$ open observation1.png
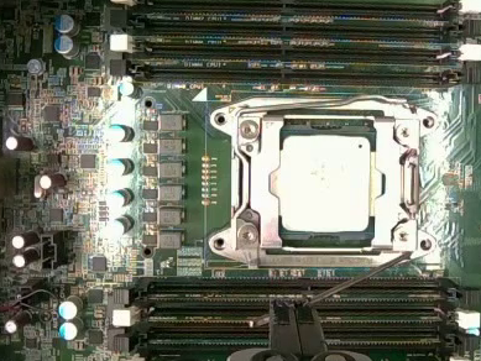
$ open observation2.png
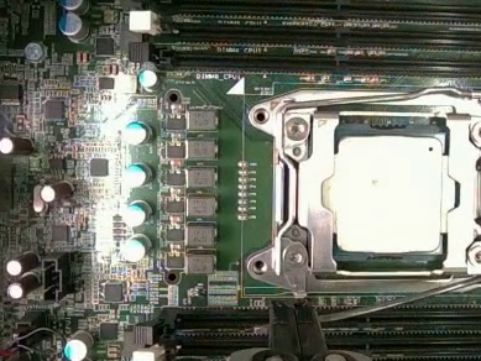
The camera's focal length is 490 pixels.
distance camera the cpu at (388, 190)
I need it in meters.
0.178 metres.

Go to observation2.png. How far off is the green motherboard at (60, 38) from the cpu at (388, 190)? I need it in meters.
0.134 metres.

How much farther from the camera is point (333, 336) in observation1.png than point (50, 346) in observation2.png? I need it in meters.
0.029 metres.

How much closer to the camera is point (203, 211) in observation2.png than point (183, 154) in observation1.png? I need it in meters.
0.044 metres.

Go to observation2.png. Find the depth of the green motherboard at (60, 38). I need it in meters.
0.182 metres.

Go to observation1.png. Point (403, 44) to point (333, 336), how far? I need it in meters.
0.136 metres.

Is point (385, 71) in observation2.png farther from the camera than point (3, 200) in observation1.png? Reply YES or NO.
NO.

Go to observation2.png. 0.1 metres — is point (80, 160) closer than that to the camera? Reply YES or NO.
NO.

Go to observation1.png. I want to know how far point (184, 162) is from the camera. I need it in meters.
0.225 metres.

